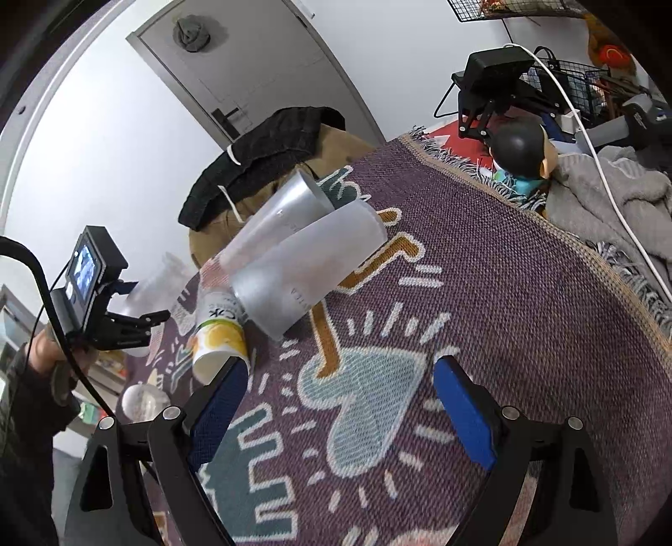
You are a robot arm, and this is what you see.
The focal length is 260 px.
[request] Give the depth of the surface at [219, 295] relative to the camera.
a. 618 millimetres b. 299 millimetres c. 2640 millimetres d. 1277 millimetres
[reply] b.
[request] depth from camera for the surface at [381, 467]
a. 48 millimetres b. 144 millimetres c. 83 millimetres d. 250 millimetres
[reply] b.
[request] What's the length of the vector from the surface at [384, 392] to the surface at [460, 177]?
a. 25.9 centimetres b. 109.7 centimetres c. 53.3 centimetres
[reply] a.
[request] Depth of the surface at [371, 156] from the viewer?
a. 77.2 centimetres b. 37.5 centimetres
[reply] b.
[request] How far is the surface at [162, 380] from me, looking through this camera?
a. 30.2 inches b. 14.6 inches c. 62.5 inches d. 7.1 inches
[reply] b.
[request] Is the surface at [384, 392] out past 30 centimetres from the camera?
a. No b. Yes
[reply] a.
